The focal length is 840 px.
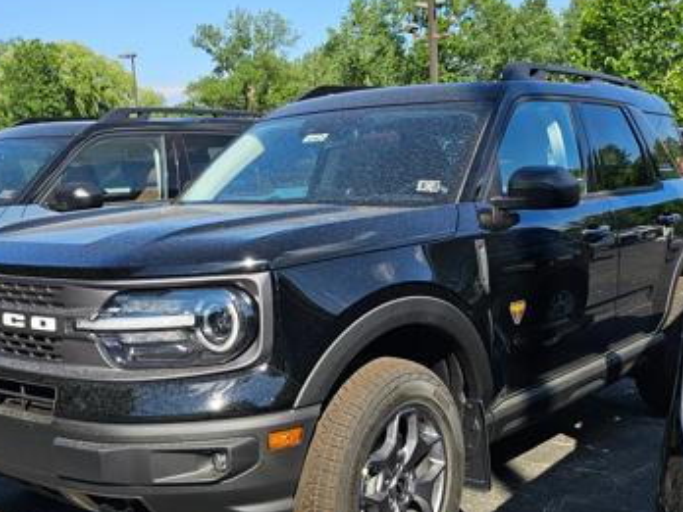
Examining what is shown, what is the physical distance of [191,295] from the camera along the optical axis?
2.52 metres

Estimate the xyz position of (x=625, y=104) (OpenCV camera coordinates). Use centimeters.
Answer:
(163, -87, 486)

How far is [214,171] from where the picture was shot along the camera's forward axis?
4336mm

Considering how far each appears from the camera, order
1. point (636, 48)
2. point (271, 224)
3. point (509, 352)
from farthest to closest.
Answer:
point (636, 48), point (509, 352), point (271, 224)

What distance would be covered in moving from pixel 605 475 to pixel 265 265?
97.2 inches

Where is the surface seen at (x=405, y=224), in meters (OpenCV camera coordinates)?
(0.23, -0.12, 3.10)

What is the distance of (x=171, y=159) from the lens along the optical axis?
6.21 m

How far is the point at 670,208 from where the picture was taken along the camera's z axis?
4877mm

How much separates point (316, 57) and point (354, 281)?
7726cm

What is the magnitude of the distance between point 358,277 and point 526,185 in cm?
82

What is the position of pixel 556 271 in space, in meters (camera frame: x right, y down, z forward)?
(0.96, 0.07, 3.79)

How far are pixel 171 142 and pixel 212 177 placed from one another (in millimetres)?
2092

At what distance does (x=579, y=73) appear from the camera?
185 inches

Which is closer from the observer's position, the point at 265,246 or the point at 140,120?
the point at 265,246

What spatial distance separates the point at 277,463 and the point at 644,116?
11.6 ft

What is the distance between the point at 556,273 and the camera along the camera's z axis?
3.79m

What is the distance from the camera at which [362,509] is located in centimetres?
286

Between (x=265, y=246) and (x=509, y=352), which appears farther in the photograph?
(x=509, y=352)

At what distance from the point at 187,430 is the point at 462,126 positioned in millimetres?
1909

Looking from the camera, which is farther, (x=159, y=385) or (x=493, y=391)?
(x=493, y=391)

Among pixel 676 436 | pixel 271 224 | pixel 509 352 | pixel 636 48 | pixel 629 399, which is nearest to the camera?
pixel 676 436

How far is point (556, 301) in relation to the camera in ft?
12.5

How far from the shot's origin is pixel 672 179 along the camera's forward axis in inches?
202
